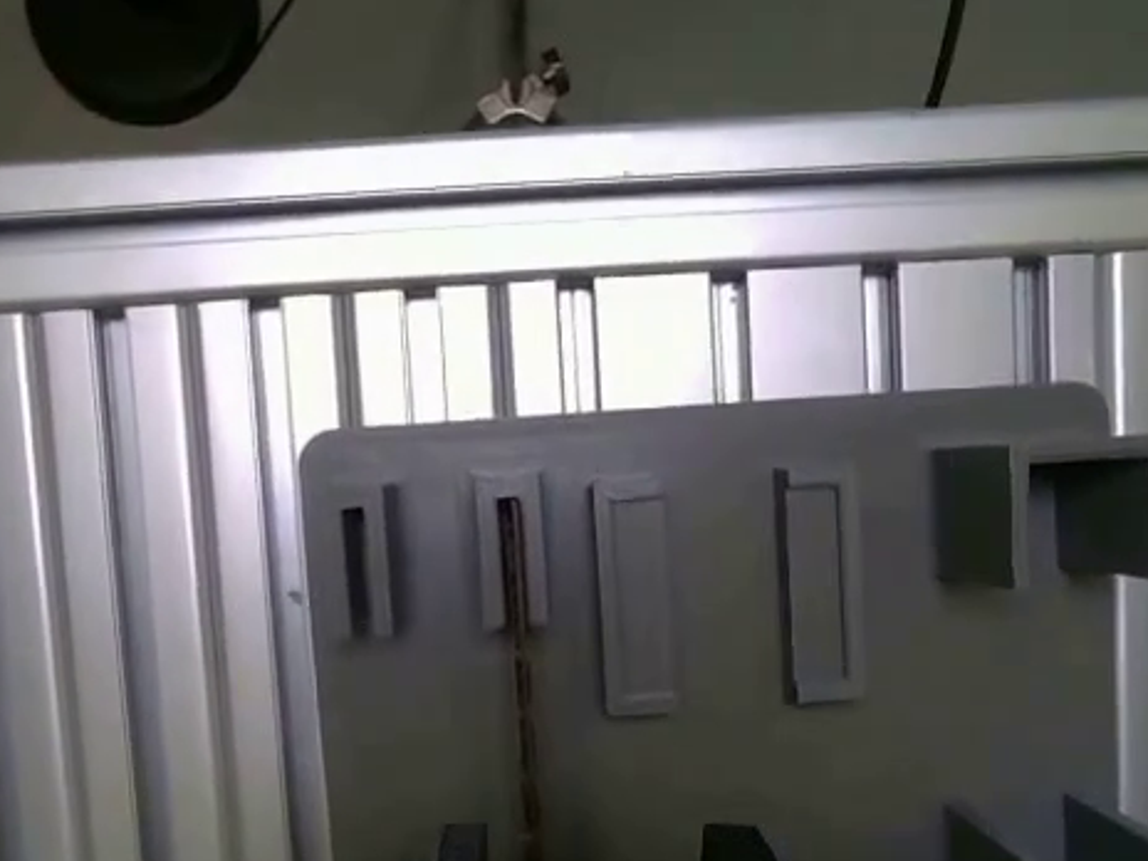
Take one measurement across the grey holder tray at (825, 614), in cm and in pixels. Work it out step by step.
Real size ≈ 20.6 cm
Edge pixels: (327, 784), (1114, 731)
Size in the image = sqrt((1114 - 327)^2 + (784 - 731)^2) = 789 px
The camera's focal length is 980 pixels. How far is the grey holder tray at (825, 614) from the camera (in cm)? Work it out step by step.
Depth = focal length * real size / size in the image = 980 * 20.6 / 789 = 25.6 cm
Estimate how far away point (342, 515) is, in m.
0.226
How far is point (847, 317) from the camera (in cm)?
25.0
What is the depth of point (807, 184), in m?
0.250
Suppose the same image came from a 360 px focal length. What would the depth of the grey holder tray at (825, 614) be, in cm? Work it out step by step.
Depth = focal length * real size / size in the image = 360 * 20.6 / 789 = 9.4 cm
